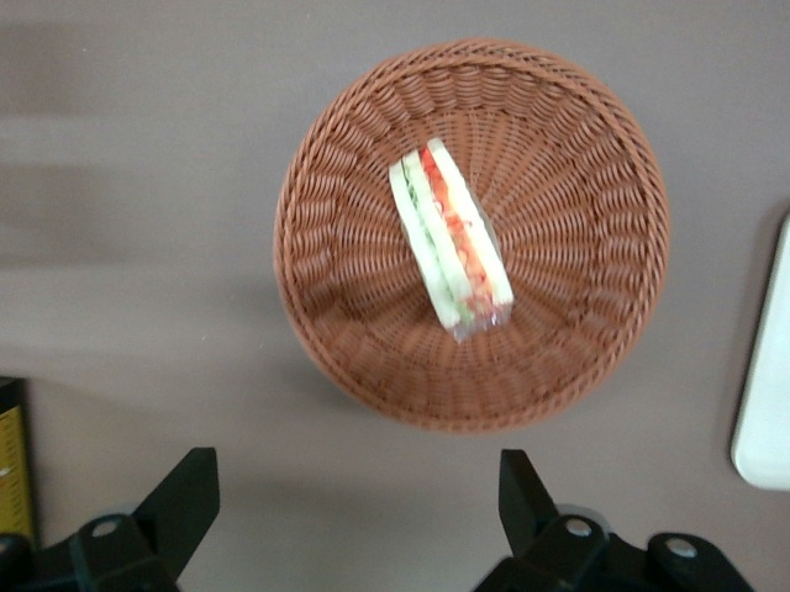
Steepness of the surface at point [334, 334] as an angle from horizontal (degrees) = 61 deg
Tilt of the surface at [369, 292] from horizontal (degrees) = 5 deg
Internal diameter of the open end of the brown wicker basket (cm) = 27.3 cm
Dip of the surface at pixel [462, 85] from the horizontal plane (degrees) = 62 deg
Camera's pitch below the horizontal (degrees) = 78 deg
